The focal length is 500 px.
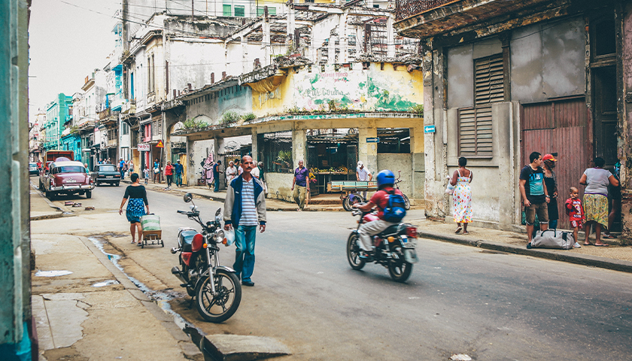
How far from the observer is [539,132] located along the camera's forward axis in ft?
38.9

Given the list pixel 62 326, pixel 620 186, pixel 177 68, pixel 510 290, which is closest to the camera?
pixel 62 326

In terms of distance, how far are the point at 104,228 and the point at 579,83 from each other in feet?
42.2

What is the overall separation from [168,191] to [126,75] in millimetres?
24234

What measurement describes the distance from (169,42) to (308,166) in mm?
21378

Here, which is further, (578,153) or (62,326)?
(578,153)

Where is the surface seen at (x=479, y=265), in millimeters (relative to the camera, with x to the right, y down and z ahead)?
(2767, 1431, 8492)

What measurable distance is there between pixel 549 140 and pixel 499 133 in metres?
1.36

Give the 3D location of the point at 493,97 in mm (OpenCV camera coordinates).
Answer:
(4577, -2148, 12977)

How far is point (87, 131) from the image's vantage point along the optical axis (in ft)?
236

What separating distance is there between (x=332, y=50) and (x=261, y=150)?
6269mm

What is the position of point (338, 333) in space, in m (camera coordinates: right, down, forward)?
(0.23, 1.54, 5.06)

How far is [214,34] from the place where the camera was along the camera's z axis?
41.2 meters

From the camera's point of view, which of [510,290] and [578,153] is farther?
[578,153]

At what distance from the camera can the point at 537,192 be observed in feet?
31.9

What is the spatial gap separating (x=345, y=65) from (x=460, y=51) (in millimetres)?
8509

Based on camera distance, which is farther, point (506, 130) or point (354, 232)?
point (506, 130)

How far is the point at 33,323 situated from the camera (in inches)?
120

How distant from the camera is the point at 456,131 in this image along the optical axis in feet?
45.9

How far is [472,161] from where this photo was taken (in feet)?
44.4

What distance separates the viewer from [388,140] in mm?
23469

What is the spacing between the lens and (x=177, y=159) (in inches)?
1473

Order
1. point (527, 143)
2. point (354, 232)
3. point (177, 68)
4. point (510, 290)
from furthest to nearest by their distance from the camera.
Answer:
point (177, 68), point (527, 143), point (354, 232), point (510, 290)
